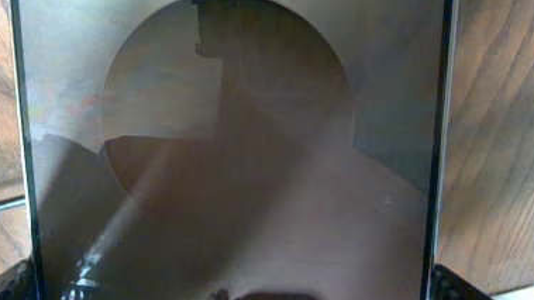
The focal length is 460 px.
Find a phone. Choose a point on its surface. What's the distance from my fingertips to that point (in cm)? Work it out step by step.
Where the fingertips would meet: at (238, 290), depth ≈ 9.5 cm
Phone: at (234, 0), depth ≈ 7.4 cm
Ahead = object depth - fingertip depth = 7.4 - 9.5 = -2.1 cm
Right of the fingertips ≈ 0.0 cm
Down from the fingertips ≈ -5.4 cm
Total distance = √(ahead² + right² + down²) = √((-2.1)² + 0.0² + (-5.4)²) = 5.8 cm
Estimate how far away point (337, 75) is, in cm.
7.7
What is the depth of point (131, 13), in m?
0.075
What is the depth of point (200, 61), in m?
0.076
